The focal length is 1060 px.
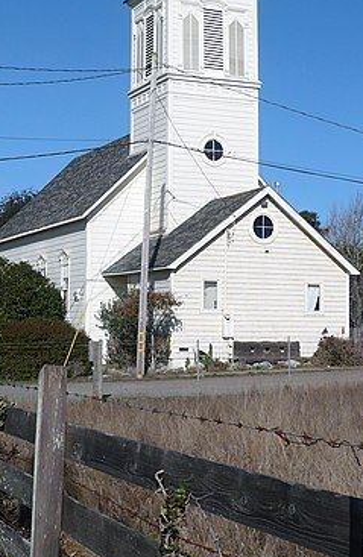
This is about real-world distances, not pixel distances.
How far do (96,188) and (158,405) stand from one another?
2320 centimetres

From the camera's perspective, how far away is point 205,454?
9596 millimetres

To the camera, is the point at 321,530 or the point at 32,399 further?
the point at 32,399

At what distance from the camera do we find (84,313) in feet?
127

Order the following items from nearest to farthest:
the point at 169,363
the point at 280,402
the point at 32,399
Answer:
the point at 280,402 → the point at 32,399 → the point at 169,363

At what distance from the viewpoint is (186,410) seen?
16.4 m

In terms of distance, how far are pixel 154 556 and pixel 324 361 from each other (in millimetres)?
33708

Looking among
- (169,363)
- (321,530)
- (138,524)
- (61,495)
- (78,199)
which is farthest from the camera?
(78,199)

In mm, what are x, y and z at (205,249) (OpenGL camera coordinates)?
(827, 985, -36124)

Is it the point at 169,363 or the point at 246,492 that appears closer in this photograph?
the point at 246,492

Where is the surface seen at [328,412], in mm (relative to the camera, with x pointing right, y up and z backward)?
(1944, -1763, -14112)

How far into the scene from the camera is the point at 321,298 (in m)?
38.4

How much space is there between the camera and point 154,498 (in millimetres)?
7392

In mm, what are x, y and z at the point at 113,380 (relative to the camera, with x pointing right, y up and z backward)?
(-2000, -2975, -31027)

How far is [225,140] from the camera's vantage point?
39.5 m

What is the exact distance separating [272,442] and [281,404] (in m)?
5.64

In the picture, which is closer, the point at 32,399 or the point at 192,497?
the point at 192,497

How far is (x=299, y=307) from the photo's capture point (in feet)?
125

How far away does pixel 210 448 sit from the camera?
995 centimetres

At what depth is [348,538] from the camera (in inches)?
120

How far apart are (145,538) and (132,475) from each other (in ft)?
1.33

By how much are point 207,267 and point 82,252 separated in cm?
585

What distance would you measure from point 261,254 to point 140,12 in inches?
446
